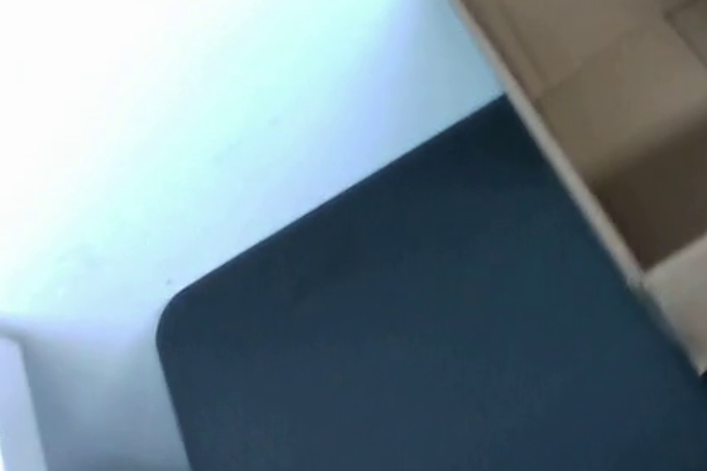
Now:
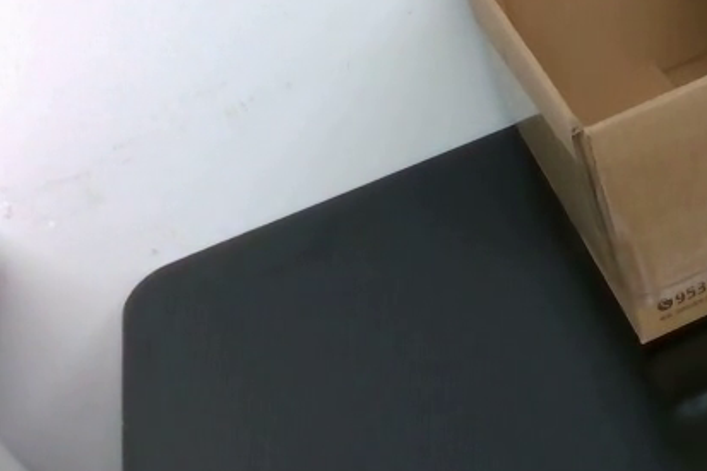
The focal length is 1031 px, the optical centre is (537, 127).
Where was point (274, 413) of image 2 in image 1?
out of view
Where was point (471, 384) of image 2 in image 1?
[531, 431]
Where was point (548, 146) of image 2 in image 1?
hidden
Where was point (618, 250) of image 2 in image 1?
[675, 342]
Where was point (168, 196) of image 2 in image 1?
[173, 238]
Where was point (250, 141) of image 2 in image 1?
[248, 174]
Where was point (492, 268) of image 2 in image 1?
[526, 286]
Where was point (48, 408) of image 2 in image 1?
[97, 416]
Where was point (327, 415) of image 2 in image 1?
out of view
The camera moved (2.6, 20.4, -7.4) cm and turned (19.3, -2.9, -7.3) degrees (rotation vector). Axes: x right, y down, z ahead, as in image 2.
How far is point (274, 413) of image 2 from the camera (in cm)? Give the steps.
In image 1: out of view, so can't triangulate
Depth by eye: about 56.7 cm
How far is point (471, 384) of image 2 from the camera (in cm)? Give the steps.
In image 1: (531, 431)
Lens distortion: small
Corrected for the turn = (531, 431) rotated by (-19.3, 2.9, 7.3) degrees = (517, 867)
Disparity in y = 867 - 384 = 483 px
Pixels from centre = 867 - 127 = 740 px
Depth = (focal length * move down - pixels from centre * move ahead) / disparity = (1031 * 20.4 - 740 * (-7.4)) / 483 = (21032.4 - (-5476)) / 483 = 26508.4 / 483 = 54.9 cm
